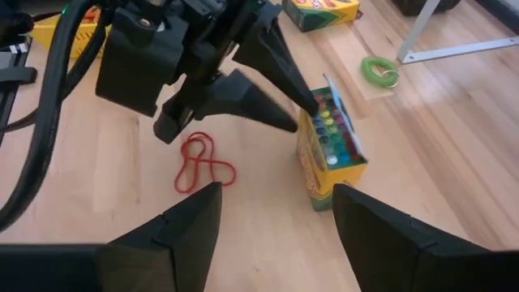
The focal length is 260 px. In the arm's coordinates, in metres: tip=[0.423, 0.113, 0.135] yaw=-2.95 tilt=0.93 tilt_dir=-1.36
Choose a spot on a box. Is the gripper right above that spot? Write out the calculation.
Box: pixel (314, 15)
Where the gripper would land: (272, 258)
Offset right in the image ~ 0.070 m
Offset up in the image ~ 0.331 m
Image right, in the arm's axes = (cos(yaw), sin(yaw)) = (cos(-2.95), sin(-2.95)) = (-0.982, -0.190)
Image up, in the arm's axes = (-sin(yaw), cos(yaw)) = (0.190, -0.982)
Move = offset right * image right + offset up * image up = 0.070 * (-0.982, -0.190) + 0.331 * (0.190, -0.982) = (-0.006, -0.338) m
New position = tip + move = (0.423, 0.113) + (-0.006, -0.338) = (0.417, -0.225) m
Length of the move = sqrt((-0.006)**2 + (-0.338)**2) = 0.338 m
Lined up (within 0.02 m)? 0.338 >= 0.02, so no
